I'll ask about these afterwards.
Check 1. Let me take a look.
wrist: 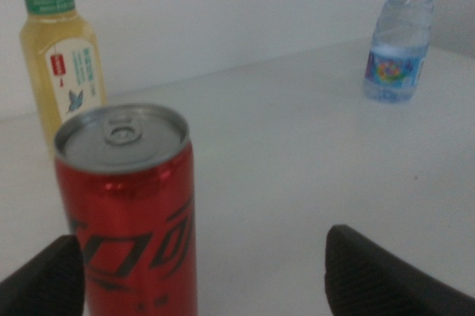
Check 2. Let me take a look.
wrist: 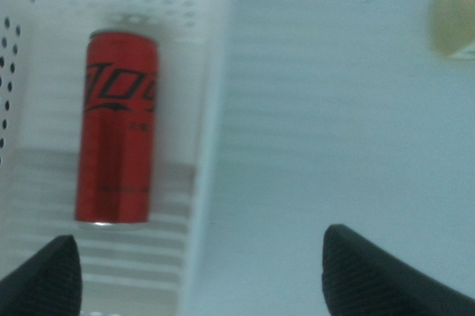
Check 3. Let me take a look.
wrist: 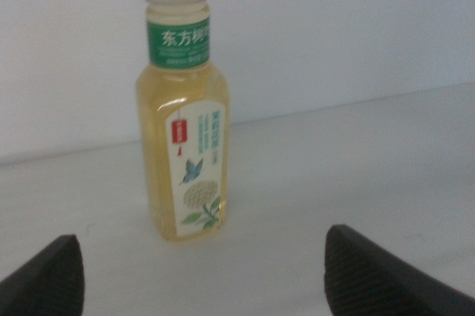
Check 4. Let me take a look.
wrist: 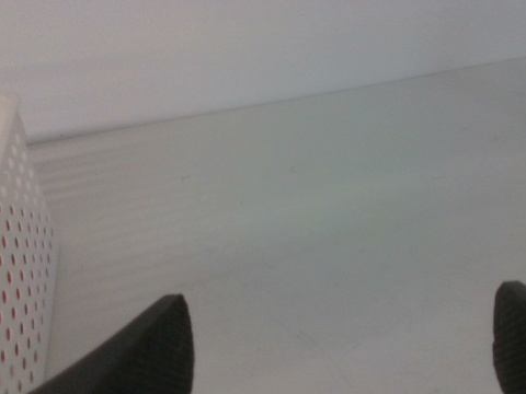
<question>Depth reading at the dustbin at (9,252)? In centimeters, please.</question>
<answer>31.3 cm.</answer>
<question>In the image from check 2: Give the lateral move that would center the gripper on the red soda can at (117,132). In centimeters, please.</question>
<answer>It's 5.8 cm left.</answer>
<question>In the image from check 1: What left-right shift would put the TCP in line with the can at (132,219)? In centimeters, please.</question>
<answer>For the can at (132,219): 2.8 cm left.</answer>
